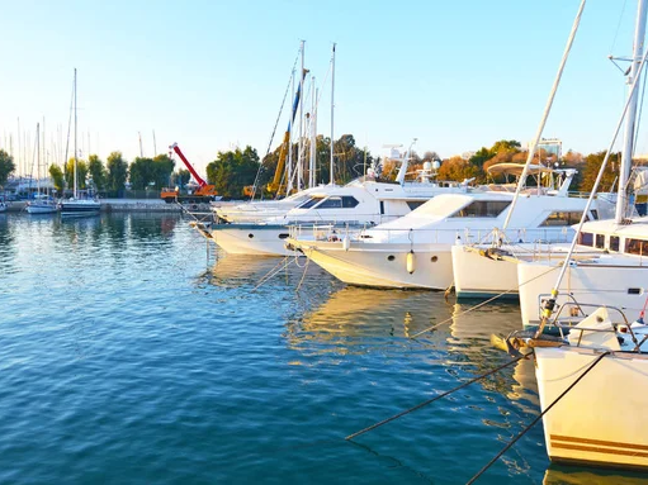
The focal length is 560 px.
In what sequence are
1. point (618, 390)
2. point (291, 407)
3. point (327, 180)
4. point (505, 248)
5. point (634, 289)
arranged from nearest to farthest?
1. point (618, 390)
2. point (291, 407)
3. point (634, 289)
4. point (505, 248)
5. point (327, 180)

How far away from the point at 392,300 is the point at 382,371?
6.77m

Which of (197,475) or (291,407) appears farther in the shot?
(291,407)

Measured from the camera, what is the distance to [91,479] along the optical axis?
6813 millimetres

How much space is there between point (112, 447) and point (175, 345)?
197 inches

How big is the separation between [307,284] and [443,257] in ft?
17.2

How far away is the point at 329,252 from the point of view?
18.9m

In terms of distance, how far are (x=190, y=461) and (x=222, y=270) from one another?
55.8ft

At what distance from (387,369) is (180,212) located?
6462 centimetres

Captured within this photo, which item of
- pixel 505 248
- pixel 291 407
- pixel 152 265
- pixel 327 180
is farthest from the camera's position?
pixel 327 180

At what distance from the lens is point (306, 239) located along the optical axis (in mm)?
20374

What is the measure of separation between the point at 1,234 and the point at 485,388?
41275mm

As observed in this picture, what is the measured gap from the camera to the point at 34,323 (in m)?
14.6

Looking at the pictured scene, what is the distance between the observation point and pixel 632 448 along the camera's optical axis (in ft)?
21.6

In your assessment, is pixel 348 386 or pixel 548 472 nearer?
pixel 548 472

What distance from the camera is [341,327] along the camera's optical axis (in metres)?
14.3

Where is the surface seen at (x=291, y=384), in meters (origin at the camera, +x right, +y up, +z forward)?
(-0.60, -2.57, 10.09)

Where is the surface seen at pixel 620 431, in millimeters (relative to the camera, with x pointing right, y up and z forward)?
(3472, -2211, 6535)

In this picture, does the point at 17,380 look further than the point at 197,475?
Yes

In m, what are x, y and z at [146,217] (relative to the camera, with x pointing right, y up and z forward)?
(-20.89, 2.98, 65.66)

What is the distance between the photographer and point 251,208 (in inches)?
1290

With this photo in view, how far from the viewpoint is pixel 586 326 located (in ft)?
25.0

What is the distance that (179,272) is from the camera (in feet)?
76.7
